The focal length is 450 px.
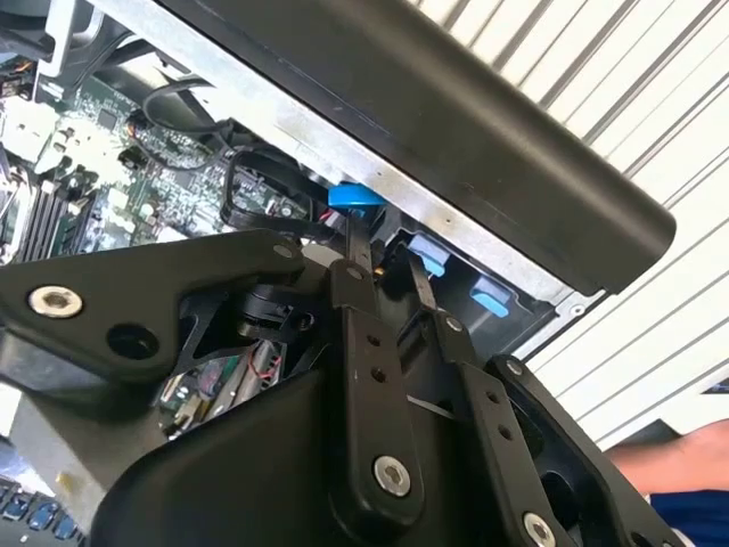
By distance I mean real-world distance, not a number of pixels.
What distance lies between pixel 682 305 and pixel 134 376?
40.4 centimetres

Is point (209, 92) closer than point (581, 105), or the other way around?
point (209, 92)

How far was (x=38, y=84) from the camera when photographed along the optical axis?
0.498ft

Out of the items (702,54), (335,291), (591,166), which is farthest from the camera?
(702,54)

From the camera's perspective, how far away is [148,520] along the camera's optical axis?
0.172 ft

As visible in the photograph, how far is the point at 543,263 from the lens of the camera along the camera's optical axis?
156 mm

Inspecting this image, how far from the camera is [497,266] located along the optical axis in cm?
15.8

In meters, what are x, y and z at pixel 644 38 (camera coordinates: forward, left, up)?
(0.255, -0.161, 0.133)

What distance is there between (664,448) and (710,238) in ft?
1.24

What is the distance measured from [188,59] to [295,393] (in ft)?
0.35

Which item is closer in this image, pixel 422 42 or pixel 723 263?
pixel 422 42

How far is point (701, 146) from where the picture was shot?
0.28 m

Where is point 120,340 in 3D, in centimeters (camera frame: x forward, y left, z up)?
(6.9, 3.8, -1.1)

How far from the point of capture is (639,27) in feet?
0.83

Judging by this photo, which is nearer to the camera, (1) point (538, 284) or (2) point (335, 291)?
(2) point (335, 291)

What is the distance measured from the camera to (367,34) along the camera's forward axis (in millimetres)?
123

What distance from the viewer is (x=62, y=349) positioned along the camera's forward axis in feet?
0.20

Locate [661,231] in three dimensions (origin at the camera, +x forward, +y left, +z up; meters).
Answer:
(0.149, -0.100, 0.013)

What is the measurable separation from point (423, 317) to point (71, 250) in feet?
1.09

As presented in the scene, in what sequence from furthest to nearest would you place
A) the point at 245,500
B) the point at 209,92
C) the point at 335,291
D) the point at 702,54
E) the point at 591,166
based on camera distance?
the point at 702,54
the point at 209,92
the point at 591,166
the point at 335,291
the point at 245,500

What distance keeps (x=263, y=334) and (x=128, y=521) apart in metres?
0.06

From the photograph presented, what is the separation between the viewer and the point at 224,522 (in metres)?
0.06

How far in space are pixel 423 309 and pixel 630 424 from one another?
1.348 ft
